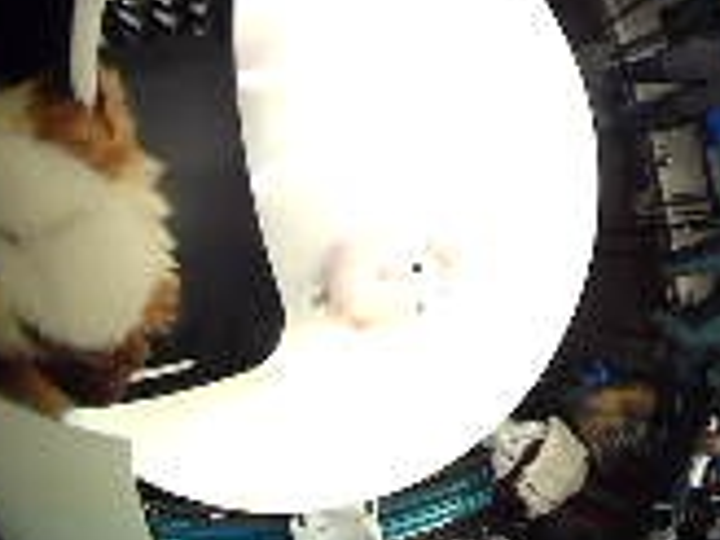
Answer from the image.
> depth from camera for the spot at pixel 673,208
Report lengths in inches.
Around 57.8 inches
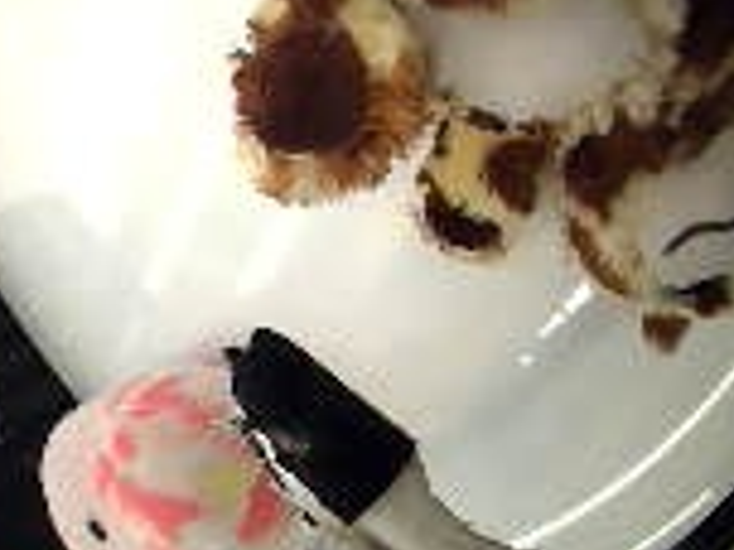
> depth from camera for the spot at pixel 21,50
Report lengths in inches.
Around 4.9 inches
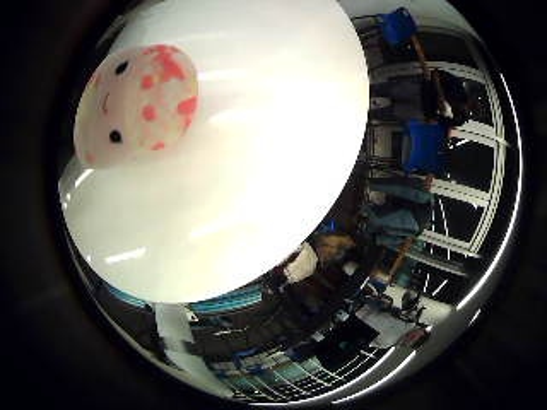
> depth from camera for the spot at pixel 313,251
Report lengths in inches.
Around 41.3 inches
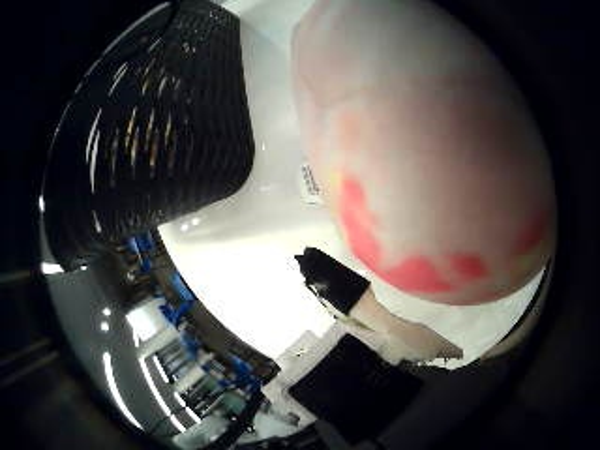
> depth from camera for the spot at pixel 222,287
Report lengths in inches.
Around 7.0 inches
